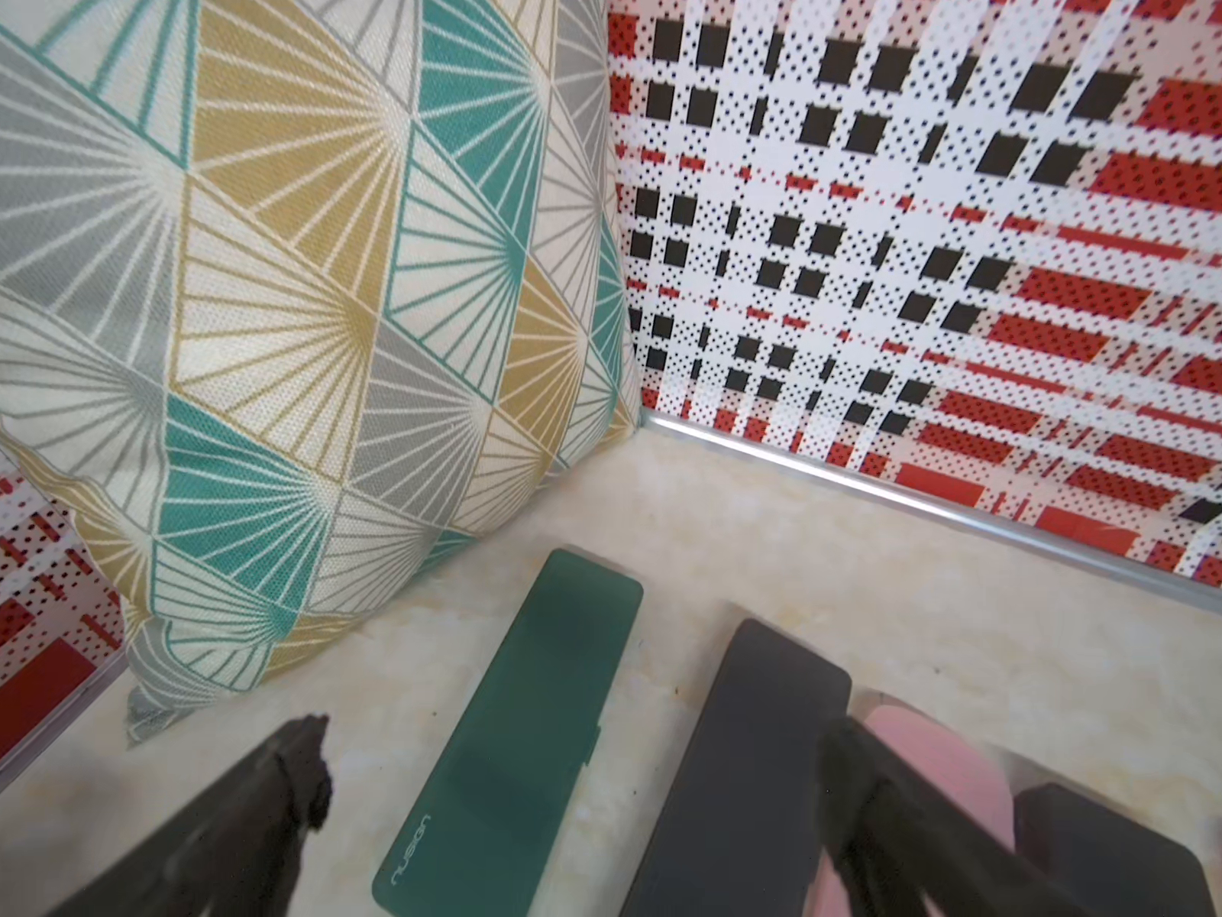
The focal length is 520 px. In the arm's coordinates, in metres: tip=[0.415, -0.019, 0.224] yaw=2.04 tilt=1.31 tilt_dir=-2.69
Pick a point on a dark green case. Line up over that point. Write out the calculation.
Dark green case: at (474, 842)
Where the gripper would land: below the picture
Offset right in the picture ≈ -0.028 m
Offset up in the picture ≈ 0.029 m
Picture right, in the arm's axes = (cos(yaw), sin(yaw)) = (cos(2.04), sin(2.04)) = (-0.452, 0.892)
Picture up, in the arm's axes = (-sin(yaw), cos(yaw)) = (-0.892, -0.452)
Move = offset right × picture right + offset up × picture up = -0.028 × (-0.452, 0.892) + 0.029 × (-0.892, -0.452) = (-0.013, -0.038) m
New position = tip + move = (0.415, -0.019) + (-0.013, -0.038) = (0.402, -0.057) m
Length of the move = √((-0.013)² + (-0.038)²) = 0.040 m
Lined up before moving (within 0.02 m)? 0.040 ≥ 0.02, so no
